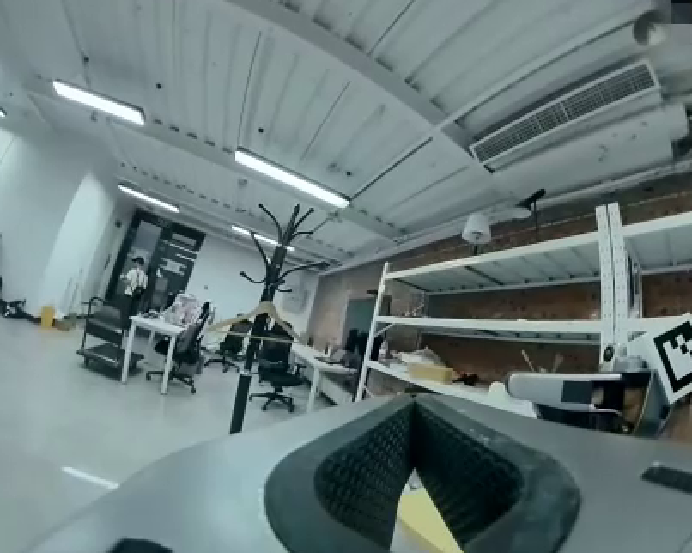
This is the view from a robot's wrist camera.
> Tell me the distance from the viewpoint to the spot at (x=368, y=308). Roughly is fine.
~3.2 meters
> What's the z-distance of the spot at (x=217, y=397) from the camera? Roughly is fine.
~3.2 meters
> For this image, determine the depth of the spot at (x=407, y=146). Roughly is fine.
~2.1 meters
